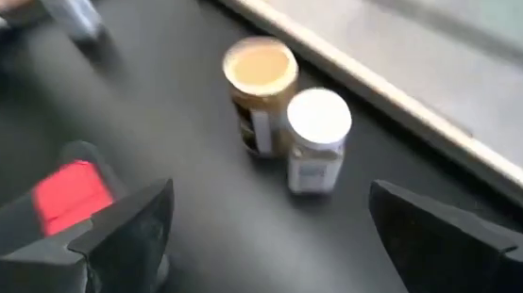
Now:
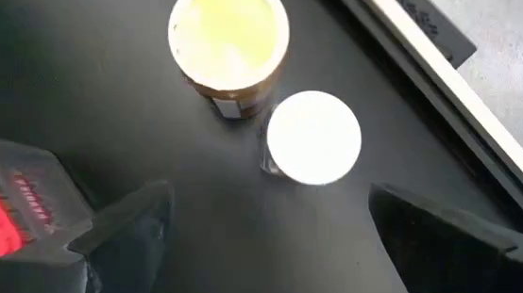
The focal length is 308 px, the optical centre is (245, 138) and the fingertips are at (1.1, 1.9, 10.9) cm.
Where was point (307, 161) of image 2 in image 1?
[315, 126]
